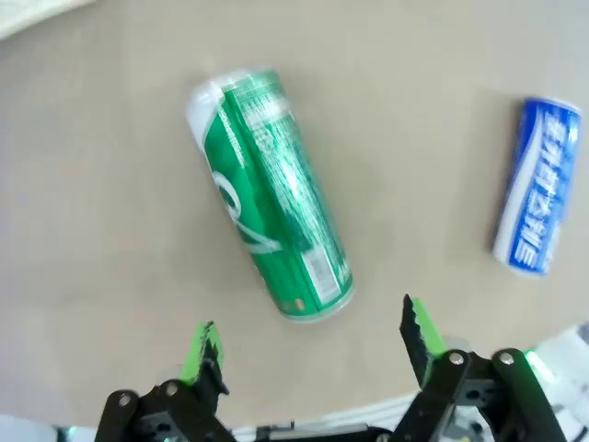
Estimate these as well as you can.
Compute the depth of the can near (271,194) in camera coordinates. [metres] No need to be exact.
It's roughly 0.16 metres from the lens.
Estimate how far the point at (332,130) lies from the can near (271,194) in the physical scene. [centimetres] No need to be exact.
Around 7 centimetres.
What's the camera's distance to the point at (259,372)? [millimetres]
Around 258 millimetres.
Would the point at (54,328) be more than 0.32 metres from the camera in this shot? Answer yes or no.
No.
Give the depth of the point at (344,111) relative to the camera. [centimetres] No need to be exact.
Roughly 20 centimetres from the viewpoint.
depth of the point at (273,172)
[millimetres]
156 millimetres from the camera.
